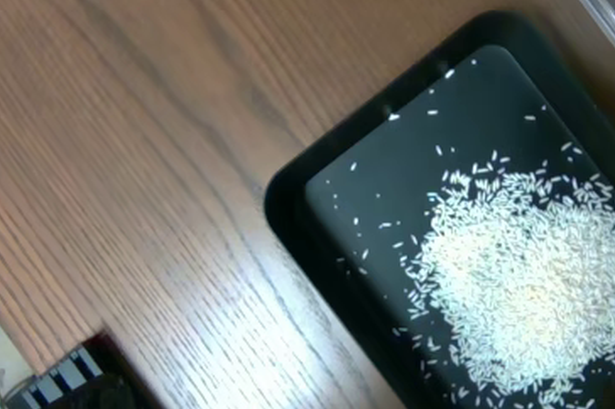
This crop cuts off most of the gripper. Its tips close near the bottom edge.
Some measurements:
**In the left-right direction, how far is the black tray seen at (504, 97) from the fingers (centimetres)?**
Should be 8.7 cm to the right.

